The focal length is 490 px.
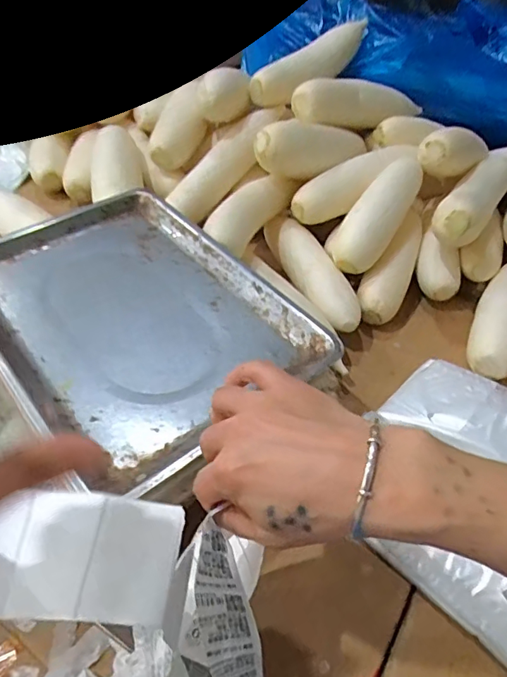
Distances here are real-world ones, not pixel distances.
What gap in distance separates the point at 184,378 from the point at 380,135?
48.5cm

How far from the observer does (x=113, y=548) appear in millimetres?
250

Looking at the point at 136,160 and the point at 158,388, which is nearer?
the point at 158,388

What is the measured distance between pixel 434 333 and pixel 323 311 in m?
0.15

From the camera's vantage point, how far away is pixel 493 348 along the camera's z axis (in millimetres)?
534

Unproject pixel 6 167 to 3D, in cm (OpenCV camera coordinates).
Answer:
(-39.6, -27.4, 79.2)

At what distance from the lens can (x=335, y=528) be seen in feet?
0.72

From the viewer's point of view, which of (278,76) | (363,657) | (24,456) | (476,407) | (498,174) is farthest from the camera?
(278,76)

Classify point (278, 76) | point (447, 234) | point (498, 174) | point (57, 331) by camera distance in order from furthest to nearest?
1. point (278, 76)
2. point (498, 174)
3. point (447, 234)
4. point (57, 331)

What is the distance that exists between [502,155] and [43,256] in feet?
2.02

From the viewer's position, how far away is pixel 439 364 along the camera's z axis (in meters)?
0.55

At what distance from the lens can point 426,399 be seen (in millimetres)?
520

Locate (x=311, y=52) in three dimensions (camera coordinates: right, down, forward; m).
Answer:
(0.085, -0.417, 0.720)

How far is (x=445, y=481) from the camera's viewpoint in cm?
21.4

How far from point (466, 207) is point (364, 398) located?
0.24 meters

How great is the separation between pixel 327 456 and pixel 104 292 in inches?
13.30

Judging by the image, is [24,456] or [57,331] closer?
[24,456]

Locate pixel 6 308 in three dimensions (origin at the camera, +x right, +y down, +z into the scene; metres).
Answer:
(-0.233, -0.028, 0.464)

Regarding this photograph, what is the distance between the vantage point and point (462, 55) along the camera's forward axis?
766 mm

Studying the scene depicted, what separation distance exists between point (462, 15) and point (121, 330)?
3.076ft

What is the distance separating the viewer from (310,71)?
0.73 metres

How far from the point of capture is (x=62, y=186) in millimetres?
753
